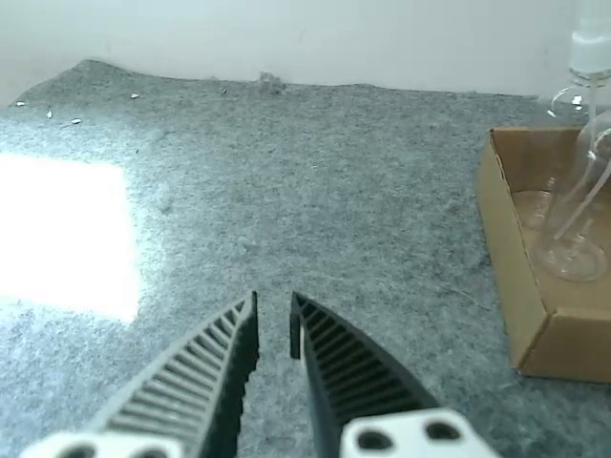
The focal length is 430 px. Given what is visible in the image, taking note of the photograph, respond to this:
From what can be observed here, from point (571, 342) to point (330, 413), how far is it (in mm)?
154

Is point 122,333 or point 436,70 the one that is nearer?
point 122,333

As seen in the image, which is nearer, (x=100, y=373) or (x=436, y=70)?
(x=100, y=373)

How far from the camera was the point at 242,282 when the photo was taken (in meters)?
0.279

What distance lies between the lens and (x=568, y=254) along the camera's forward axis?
0.890 ft

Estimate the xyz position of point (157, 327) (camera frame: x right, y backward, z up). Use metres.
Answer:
(-0.089, -0.260, -0.059)

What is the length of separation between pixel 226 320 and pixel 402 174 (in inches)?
10.45

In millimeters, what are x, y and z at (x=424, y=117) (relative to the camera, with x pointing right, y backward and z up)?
(113, -408, 107)

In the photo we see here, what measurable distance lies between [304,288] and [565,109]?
18.0 centimetres

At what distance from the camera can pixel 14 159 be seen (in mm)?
414

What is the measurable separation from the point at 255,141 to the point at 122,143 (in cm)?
13.1

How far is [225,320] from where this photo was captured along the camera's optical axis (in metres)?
0.112

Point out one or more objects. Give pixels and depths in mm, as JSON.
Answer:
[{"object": "box wall", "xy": [549, 333], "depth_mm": 190}]

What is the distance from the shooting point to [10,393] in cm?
23.7

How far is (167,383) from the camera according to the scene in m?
0.089

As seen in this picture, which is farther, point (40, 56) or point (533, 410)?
point (40, 56)

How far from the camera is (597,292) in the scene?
0.253 m

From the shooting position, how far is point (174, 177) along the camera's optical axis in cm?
37.1
